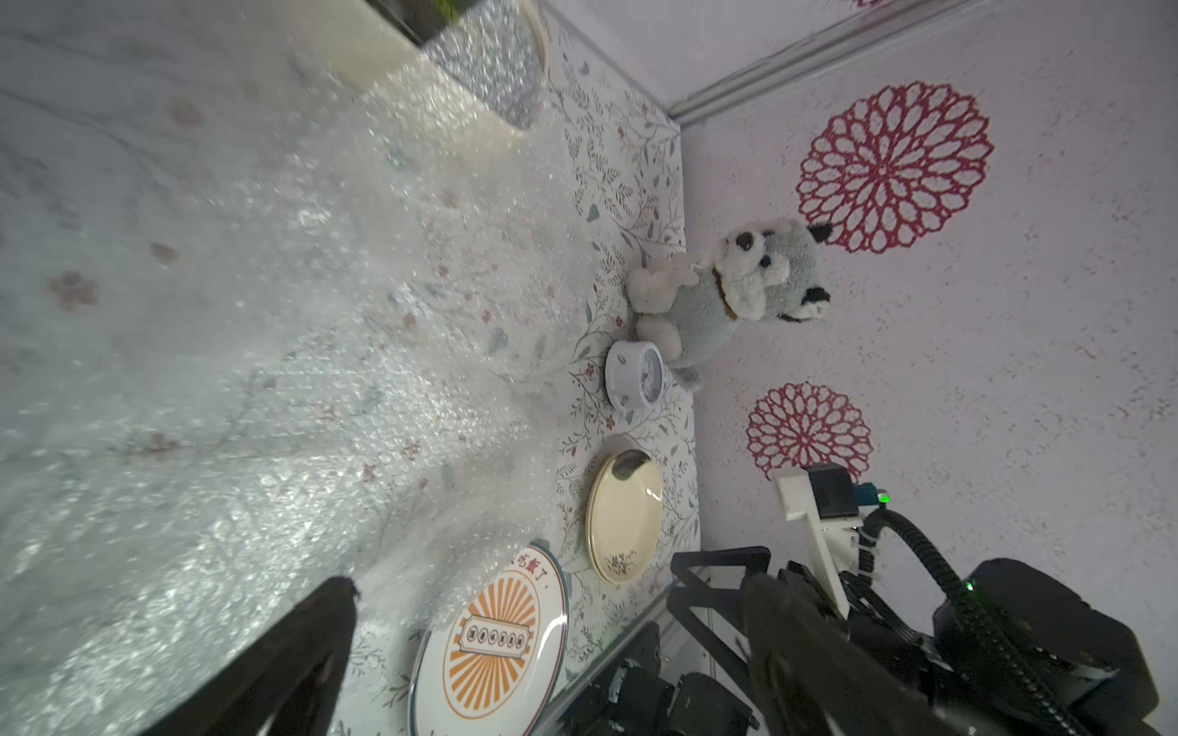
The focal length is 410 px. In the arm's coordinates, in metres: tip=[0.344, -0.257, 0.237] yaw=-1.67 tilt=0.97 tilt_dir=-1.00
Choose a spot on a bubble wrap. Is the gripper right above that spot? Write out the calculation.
Bubble wrap: pixel (308, 427)
Going straight down, the gripper lands at: (275, 474)
Offset right in the picture ~ 0.017 m
Offset up in the picture ~ 0.026 m
Picture right, in the arm's axes = (cos(yaw), sin(yaw)) = (cos(-1.67), sin(-1.67)) = (-0.099, -0.995)
Picture up, in the arm's axes = (-sin(yaw), cos(yaw)) = (0.995, -0.099)
Move = offset right * picture right + offset up * picture up = 0.017 * (-0.099, -0.995) + 0.026 * (0.995, -0.099) = (0.024, -0.019) m
New position = tip + move = (0.344, -0.257) + (0.024, -0.019) = (0.368, -0.276) m
Distance to move = sqrt(0.024**2 + (-0.019)**2) = 0.031 m
Lined up (within 0.02 m)? 0.031 >= 0.02, so no
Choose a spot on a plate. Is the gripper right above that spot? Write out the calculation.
Plate: pixel (488, 668)
Going straight down, the gripper lands at: (275, 474)
Offset right in the picture ~ 0.162 m
Offset up in the picture ~ -0.177 m
Picture right, in the arm's axes = (cos(yaw), sin(yaw)) = (cos(-1.67), sin(-1.67)) = (-0.099, -0.995)
Picture up, in the arm's axes = (-sin(yaw), cos(yaw)) = (0.995, -0.099)
Move = offset right * picture right + offset up * picture up = 0.162 * (-0.099, -0.995) + (-0.177) * (0.995, -0.099) = (-0.192, -0.144) m
New position = tip + move = (0.344, -0.257) + (-0.192, -0.144) = (0.152, -0.401) m
Distance to move = sqrt((-0.192)**2 + (-0.144)**2) = 0.240 m
Lined up (within 0.02 m)? 0.240 >= 0.02, so no
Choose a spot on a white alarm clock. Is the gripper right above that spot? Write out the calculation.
White alarm clock: pixel (635, 371)
Going straight down, the gripper lands at: (275, 474)
Offset right in the picture ~ 0.355 m
Offset up in the picture ~ 0.067 m
Picture right, in the arm's axes = (cos(yaw), sin(yaw)) = (cos(-1.67), sin(-1.67)) = (-0.099, -0.995)
Picture up, in the arm's axes = (-sin(yaw), cos(yaw)) = (0.995, -0.099)
Move = offset right * picture right + offset up * picture up = 0.355 * (-0.099, -0.995) + 0.067 * (0.995, -0.099) = (0.032, -0.360) m
New position = tip + move = (0.344, -0.257) + (0.032, -0.360) = (0.376, -0.617) m
Distance to move = sqrt(0.032**2 + (-0.360)**2) = 0.361 m
Lined up (within 0.02 m)? 0.361 >= 0.02, so no
